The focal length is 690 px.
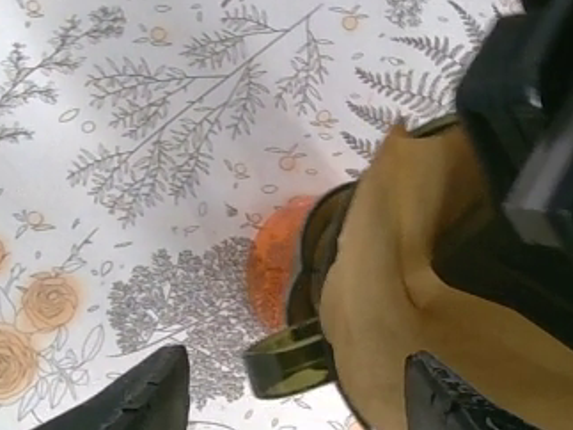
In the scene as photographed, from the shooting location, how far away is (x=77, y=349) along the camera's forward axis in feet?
1.182

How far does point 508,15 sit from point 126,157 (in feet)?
0.907

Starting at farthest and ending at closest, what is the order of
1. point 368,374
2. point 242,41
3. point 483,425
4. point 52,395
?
point 242,41, point 52,395, point 368,374, point 483,425

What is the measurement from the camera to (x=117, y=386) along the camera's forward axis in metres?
0.115

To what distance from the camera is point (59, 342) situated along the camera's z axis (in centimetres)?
35.9

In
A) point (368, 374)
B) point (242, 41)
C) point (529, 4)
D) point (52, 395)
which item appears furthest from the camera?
point (242, 41)

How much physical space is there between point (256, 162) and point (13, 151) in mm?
126

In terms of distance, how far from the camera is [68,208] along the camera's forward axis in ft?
1.196

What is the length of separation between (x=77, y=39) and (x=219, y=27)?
75mm

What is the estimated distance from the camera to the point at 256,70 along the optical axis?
38.9 centimetres

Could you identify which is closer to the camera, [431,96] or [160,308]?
[160,308]

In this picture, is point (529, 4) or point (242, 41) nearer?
point (529, 4)

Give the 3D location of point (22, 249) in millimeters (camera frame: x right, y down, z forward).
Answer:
(-136, 18, 358)

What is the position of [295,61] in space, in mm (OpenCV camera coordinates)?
(5, -85, 394)

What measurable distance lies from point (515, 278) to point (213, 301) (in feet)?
0.733

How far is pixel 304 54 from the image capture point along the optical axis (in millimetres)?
395

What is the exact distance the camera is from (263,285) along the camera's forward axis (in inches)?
15.01

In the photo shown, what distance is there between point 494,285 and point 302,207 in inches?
8.27

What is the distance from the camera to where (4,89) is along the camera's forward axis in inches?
14.27

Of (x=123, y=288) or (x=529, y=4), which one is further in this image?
(x=123, y=288)

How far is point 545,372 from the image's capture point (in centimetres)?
18.3

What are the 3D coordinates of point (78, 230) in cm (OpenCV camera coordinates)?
(-10.8, 0.8, 36.5)

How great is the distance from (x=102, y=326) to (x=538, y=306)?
0.249 meters
